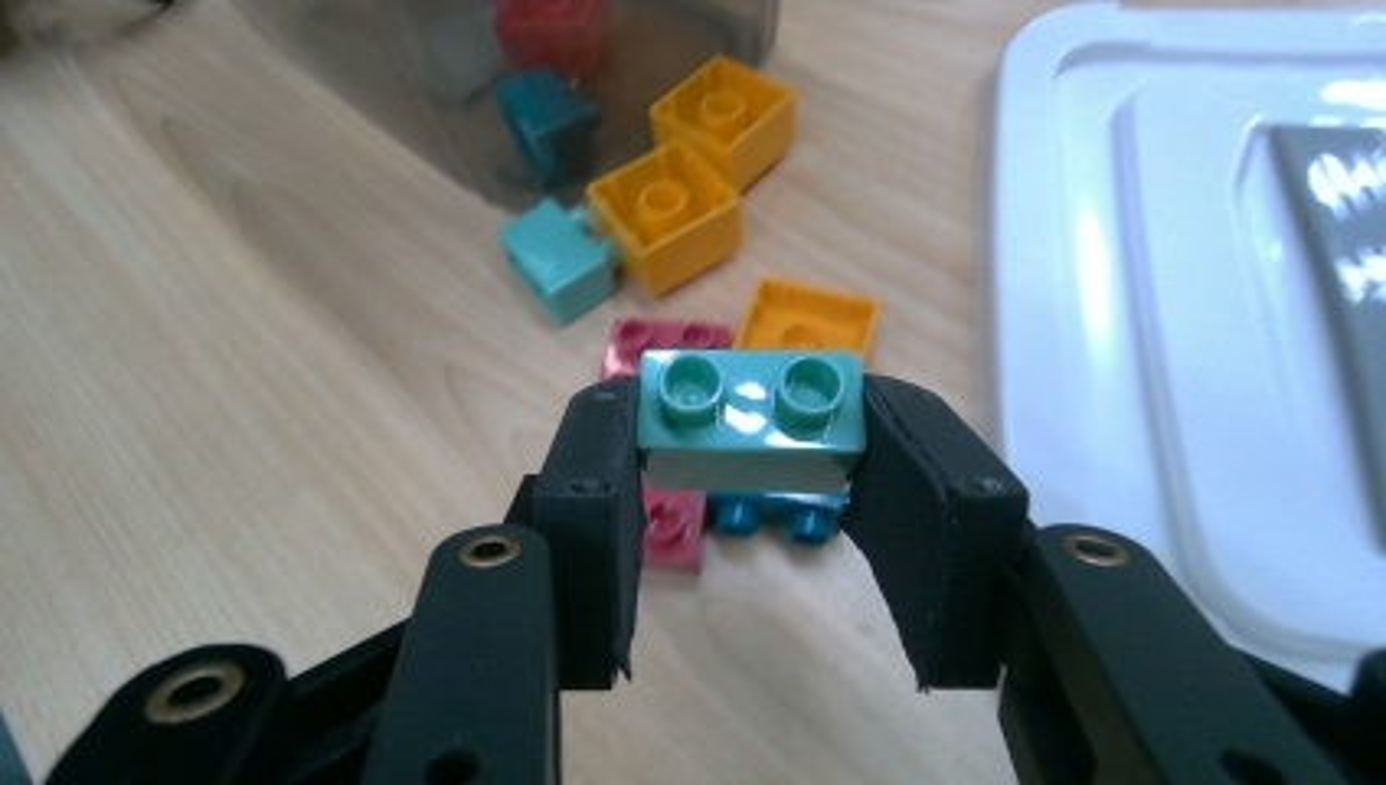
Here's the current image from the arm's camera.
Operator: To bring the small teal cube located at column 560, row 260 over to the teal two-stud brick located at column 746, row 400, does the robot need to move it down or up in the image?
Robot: down
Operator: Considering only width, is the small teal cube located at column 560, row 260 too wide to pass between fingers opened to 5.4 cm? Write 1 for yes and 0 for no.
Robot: 0
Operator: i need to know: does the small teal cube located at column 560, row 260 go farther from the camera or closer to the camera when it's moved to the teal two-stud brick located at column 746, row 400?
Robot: closer
